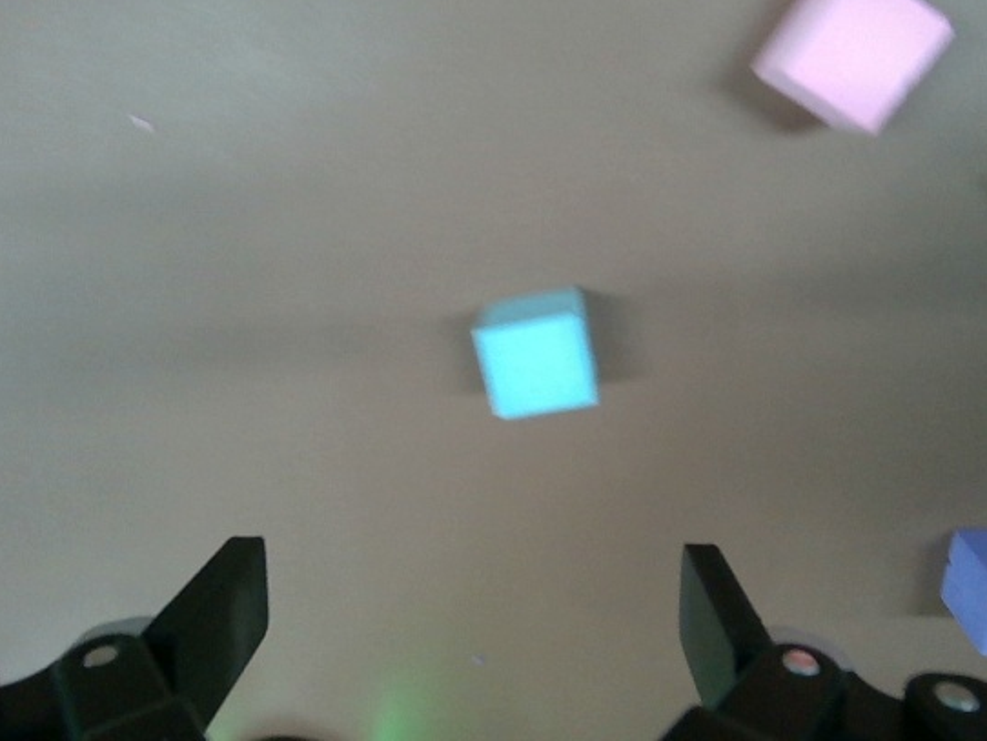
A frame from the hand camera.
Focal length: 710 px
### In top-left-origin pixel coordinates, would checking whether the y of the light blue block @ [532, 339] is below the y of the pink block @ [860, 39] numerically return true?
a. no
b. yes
a

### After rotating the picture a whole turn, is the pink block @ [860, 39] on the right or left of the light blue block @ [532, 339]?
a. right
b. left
a

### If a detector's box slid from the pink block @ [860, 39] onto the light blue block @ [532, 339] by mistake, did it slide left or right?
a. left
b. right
a

